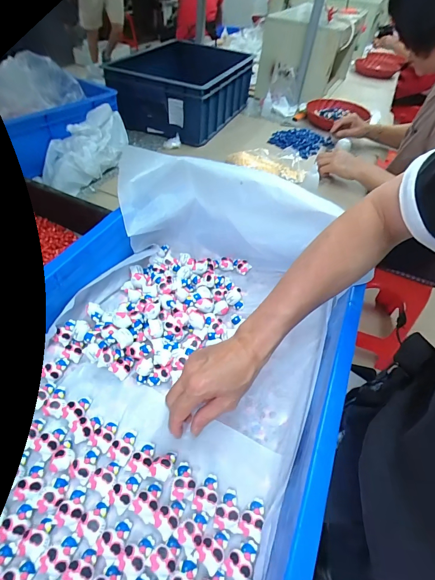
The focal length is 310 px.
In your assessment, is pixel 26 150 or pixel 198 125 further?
pixel 198 125

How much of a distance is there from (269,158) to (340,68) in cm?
101.5

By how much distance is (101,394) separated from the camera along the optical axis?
1.337 feet

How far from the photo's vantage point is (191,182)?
0.495 m

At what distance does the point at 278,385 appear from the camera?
1.399ft

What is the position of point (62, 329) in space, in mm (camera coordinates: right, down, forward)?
(-218, 55, 442)

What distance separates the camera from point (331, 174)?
35.08 inches

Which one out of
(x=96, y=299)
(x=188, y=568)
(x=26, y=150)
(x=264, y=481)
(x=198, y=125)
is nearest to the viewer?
(x=188, y=568)

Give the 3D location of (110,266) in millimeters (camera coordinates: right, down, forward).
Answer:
(-171, -37, 500)

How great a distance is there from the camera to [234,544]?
1.029 feet

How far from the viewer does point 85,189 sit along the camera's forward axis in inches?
30.67

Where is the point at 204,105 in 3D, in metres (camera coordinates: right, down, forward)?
(-0.037, -0.538, 0.916)

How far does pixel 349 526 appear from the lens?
0.895 feet

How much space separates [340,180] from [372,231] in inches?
25.41

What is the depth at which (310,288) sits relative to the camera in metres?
0.335

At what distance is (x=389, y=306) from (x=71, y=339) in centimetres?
146.2

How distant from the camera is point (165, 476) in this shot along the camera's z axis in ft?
1.102

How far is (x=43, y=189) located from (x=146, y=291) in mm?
336

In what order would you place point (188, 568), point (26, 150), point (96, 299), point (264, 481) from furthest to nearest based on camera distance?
point (26, 150) → point (96, 299) → point (264, 481) → point (188, 568)

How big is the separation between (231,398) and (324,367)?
0.500 ft

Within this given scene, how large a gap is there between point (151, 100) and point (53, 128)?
0.299 meters

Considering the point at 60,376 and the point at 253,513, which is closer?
the point at 253,513
